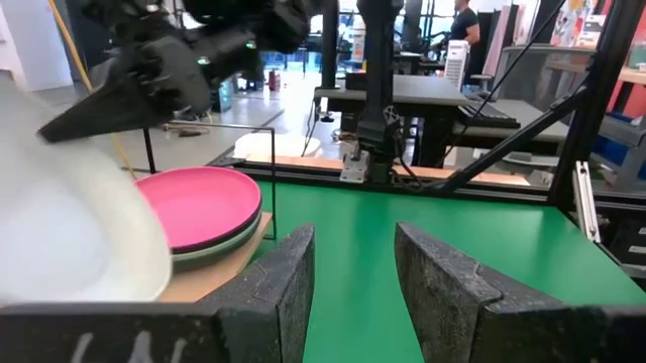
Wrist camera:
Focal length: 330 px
Give me the range from the camera to the spot at pixel (422, 122). Measure in centimeters.
97.5
I need to know which of the spot at pixel (465, 296) and the spot at pixel (188, 201) is farther from the camera.
spot at pixel (188, 201)
The spot at pixel (414, 259) closer than 20 cm to the lens? Answer yes or no.
Yes.
Which of these two is further from the camera: the spot at pixel (620, 36), the spot at pixel (458, 344)?
spot at pixel (620, 36)
Give me the range from the camera to the spot at pixel (350, 249). Measure in centimeters.
50.6
If I drew a straight line from the spot at pixel (188, 201) to the spot at pixel (414, 259), how long would it be? Measure in centimeters.
43.9
